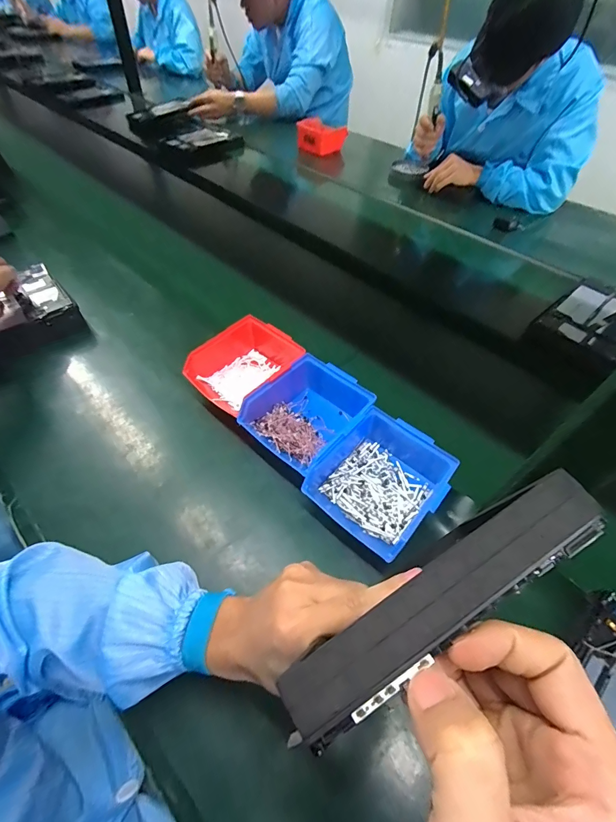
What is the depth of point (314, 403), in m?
0.44
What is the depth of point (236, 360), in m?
0.50
